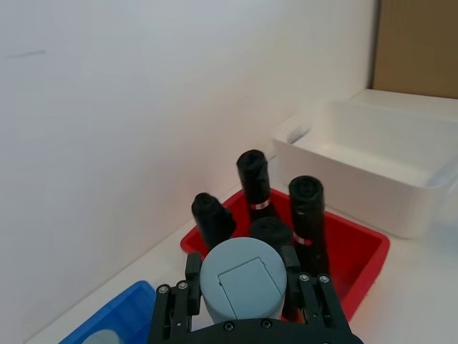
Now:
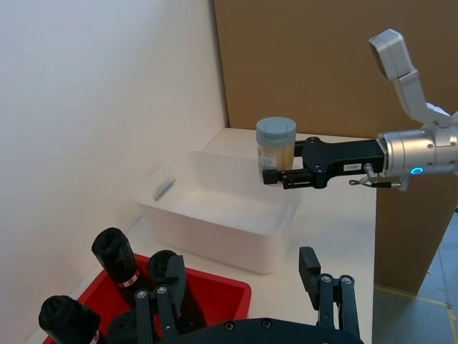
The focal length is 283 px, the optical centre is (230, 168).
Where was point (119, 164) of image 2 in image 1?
[260, 103]
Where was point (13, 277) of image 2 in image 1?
[168, 180]
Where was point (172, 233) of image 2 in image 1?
hidden
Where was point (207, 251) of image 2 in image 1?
[337, 201]
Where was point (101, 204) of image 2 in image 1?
[239, 138]
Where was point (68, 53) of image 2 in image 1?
out of view
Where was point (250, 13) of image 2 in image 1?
out of view
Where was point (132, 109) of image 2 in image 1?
[280, 49]
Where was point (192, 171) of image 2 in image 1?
[329, 122]
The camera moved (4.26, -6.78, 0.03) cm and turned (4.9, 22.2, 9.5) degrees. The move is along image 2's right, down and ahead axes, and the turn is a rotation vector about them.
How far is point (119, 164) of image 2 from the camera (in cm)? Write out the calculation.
In image 1: (260, 103)
Lens distortion: small
Without the rotation = (260, 103) rotated by (-4.9, -22.2, -9.5) degrees = (139, 131)
Disparity in y = 131 - 164 = -33 px
Pixels from centre = 131 - 168 = -37 px
Depth = (focal length * move down - pixels from centre * move ahead) / disparity = (283 * (-6.78) - (-37) * 0.03) / (-33) = (-1918.74 - (-1.11)) / (-33) = -1917.63 / (-33) = 58.1 cm
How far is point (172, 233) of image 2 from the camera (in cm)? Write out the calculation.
In image 1: hidden, so can't triangulate
Depth by eye ~ 53.7 cm
